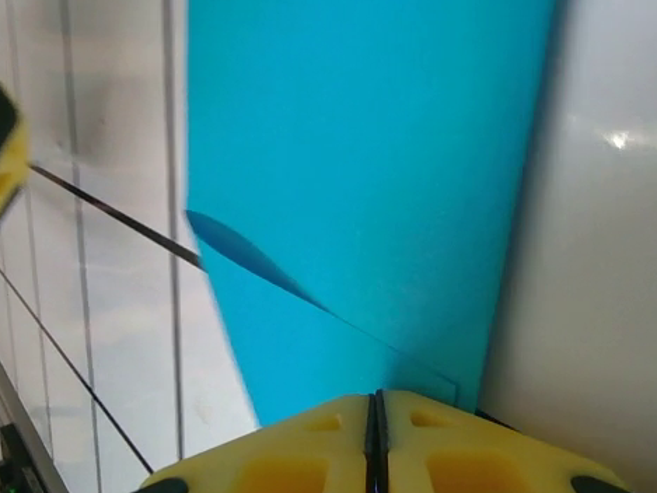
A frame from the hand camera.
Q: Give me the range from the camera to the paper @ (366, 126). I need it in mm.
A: About 98 millimetres.
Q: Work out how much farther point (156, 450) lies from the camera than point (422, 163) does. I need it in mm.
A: About 130 millimetres.
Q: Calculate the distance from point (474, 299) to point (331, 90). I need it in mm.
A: About 47 millimetres.
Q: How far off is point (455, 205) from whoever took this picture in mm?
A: About 86 millimetres.
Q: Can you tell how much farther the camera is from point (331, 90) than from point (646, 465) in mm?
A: About 33 millimetres.
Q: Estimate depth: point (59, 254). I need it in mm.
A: About 293 millimetres.
